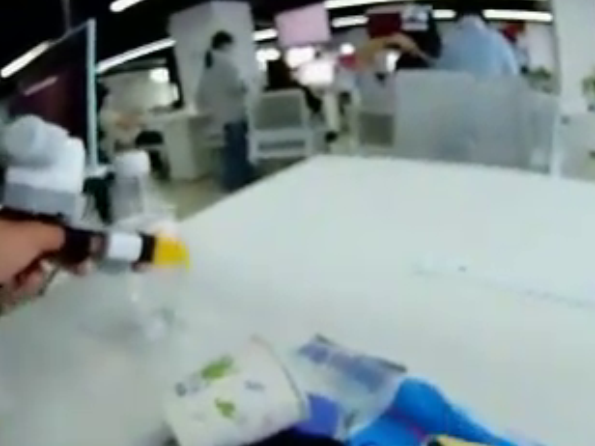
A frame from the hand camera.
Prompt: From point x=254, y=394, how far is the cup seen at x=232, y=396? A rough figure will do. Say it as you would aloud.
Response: thirteen millimetres

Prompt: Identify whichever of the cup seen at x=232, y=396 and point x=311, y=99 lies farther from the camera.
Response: point x=311, y=99

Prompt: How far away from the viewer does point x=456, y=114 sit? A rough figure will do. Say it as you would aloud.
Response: one thousand one hundred ninety-nine millimetres

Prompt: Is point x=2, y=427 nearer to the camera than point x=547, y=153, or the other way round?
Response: point x=2, y=427

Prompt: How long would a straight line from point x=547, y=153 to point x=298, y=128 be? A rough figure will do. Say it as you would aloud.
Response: one thousand seven hundred sixty-four millimetres

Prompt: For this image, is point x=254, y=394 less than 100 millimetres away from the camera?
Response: no

